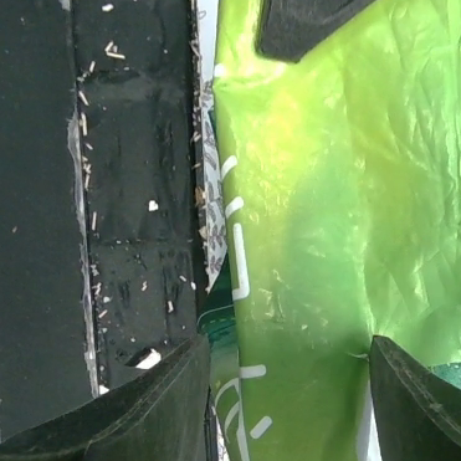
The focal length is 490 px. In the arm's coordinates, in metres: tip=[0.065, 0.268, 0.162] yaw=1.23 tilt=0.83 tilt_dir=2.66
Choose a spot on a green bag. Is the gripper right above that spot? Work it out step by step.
Green bag: at (419, 173)
Spot straight below the gripper: (289, 347)
Error right in the picture ≈ 0.042 m
Error up in the picture ≈ 0.055 m
Picture right, in the arm's axes = (cos(yaw), sin(yaw)) = (cos(1.23), sin(1.23)) = (0.334, 0.942)
Picture up, in the arm's axes = (-sin(yaw), cos(yaw)) = (-0.942, 0.334)
Move = error right × picture right + error up × picture up = 0.042 × (0.334, 0.942) + 0.055 × (-0.942, 0.334) = (-0.038, 0.058) m
New position = tip + move = (0.065, 0.268) + (-0.038, 0.058) = (0.027, 0.326) m
Length of the move = √((-0.038)² + 0.058²) = 0.069 m
Lined up (within 0.02 m)? 0.069 ≥ 0.02, so no
